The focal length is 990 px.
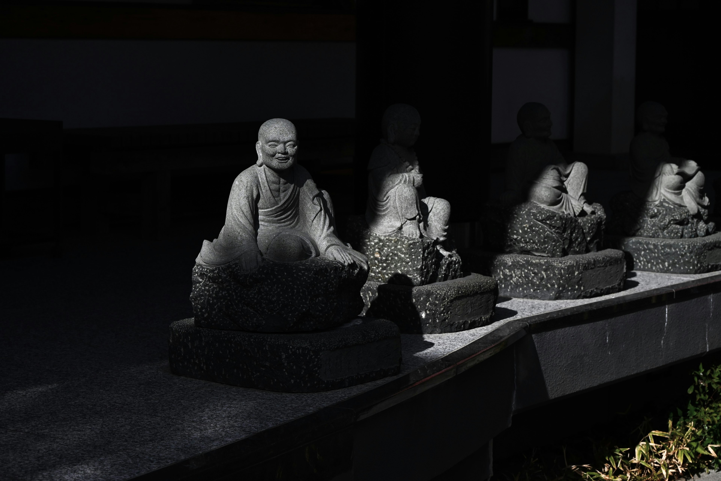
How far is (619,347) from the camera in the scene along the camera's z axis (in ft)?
18.2

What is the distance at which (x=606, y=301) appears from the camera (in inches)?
216

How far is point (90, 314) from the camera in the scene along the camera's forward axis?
5.39m

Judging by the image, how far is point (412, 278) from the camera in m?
4.96

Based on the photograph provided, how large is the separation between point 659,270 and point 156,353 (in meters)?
3.45

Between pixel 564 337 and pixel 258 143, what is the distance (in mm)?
2020

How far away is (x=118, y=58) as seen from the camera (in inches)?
340

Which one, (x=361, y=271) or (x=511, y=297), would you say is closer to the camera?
(x=361, y=271)

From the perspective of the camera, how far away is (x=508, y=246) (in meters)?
5.93

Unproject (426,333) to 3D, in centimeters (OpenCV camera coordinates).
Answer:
(33, 46, 493)

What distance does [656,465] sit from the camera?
5.66 metres

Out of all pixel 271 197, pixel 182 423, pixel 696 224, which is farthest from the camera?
pixel 696 224

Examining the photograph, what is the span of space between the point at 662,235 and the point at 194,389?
144 inches

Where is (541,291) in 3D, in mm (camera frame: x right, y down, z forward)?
(1055, 295, 5742)

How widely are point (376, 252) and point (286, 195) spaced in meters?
0.97

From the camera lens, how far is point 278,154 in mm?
4133

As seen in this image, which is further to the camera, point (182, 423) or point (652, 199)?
point (652, 199)

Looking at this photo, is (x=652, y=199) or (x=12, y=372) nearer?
(x=12, y=372)

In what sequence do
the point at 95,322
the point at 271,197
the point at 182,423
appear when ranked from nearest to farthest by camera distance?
the point at 182,423 → the point at 271,197 → the point at 95,322

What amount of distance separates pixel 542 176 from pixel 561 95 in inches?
295

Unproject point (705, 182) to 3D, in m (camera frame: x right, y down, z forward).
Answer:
(3.65, -0.61, 10.45)

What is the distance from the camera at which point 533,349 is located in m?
5.03

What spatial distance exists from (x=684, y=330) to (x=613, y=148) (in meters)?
7.25
